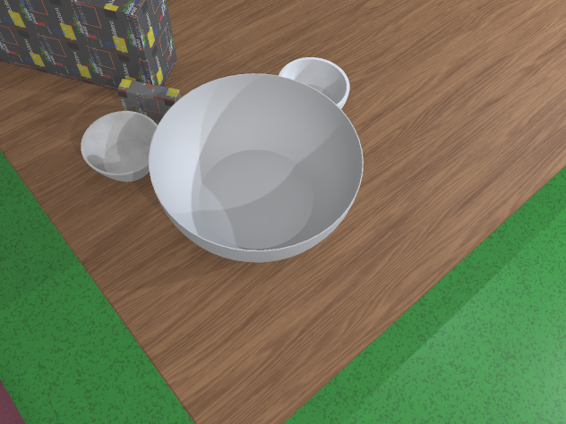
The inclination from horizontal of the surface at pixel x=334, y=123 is 80 degrees.
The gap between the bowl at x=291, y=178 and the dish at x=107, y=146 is 2.0cm.
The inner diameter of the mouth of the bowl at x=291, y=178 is 24.3cm.
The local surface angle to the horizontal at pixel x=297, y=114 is 68 degrees.
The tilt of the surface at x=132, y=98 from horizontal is 90 degrees.
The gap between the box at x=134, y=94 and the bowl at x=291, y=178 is 4.1cm.
